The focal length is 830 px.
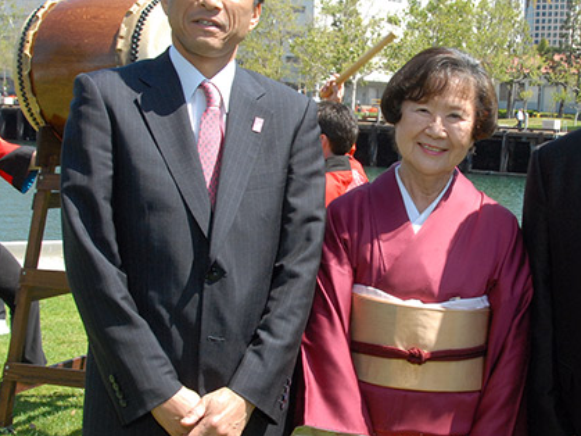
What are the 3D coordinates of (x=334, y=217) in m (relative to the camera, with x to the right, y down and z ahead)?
(0.13, 0.00, 2.43)

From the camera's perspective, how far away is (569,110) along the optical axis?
247 ft

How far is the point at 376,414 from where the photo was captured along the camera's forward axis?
91.5 inches

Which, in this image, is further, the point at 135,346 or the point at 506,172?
the point at 506,172

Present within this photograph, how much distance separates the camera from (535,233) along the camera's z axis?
236 cm

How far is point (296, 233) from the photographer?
228 centimetres

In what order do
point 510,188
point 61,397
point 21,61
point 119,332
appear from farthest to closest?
1. point 510,188
2. point 61,397
3. point 21,61
4. point 119,332

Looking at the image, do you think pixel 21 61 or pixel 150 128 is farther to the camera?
pixel 21 61

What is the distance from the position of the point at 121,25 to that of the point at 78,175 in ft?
7.79

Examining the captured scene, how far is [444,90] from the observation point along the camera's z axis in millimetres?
2356

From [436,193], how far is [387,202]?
0.50 feet

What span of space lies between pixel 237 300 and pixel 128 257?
0.99 feet

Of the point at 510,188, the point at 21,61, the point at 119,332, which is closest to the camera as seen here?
the point at 119,332

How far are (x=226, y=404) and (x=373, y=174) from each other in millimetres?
34302

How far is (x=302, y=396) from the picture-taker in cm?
237

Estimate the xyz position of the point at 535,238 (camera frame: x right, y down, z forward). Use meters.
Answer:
(0.71, 0.06, 2.35)

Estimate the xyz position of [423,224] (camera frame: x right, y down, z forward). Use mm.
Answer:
(380, 18, 2353)

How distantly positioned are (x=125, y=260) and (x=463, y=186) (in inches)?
39.2

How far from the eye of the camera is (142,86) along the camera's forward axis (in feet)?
7.55

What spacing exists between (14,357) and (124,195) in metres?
2.98

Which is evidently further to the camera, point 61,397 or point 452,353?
point 61,397

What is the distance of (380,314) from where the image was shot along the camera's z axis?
2.29m

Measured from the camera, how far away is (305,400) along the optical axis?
91.1 inches
